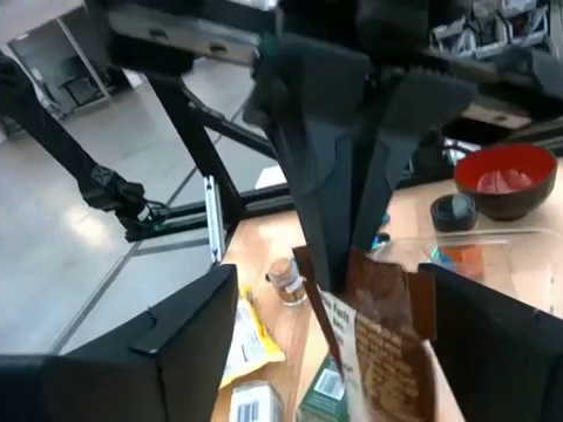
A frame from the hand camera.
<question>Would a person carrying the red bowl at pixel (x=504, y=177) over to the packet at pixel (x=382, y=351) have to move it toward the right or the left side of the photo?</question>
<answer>left</answer>
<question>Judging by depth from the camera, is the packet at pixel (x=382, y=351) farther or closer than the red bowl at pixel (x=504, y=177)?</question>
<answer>closer</answer>
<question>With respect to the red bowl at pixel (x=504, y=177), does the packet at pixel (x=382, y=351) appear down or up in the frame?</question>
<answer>down</answer>
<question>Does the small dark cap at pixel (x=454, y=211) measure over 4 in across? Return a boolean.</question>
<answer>false</answer>
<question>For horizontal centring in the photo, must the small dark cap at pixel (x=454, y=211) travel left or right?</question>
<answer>left</answer>
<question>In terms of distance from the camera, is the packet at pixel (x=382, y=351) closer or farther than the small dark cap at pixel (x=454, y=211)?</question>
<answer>closer</answer>
